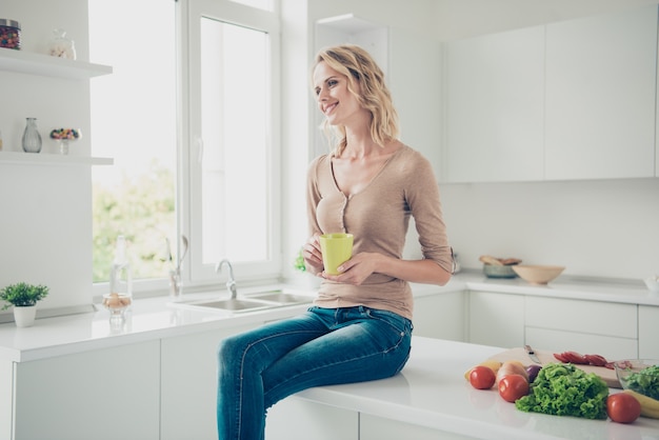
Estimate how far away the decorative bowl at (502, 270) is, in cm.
400.4
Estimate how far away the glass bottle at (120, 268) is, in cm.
274.4
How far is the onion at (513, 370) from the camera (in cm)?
163.9
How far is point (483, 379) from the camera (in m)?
1.665
